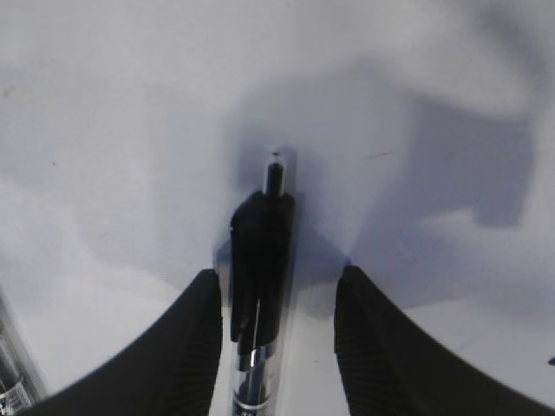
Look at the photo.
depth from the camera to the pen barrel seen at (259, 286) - 0.108 metres
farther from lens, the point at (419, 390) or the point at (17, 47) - the point at (17, 47)
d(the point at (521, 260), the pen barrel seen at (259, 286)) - 0.068 metres
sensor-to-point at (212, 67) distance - 0.099 metres
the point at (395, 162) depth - 0.104 metres
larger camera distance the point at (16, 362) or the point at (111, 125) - the point at (16, 362)
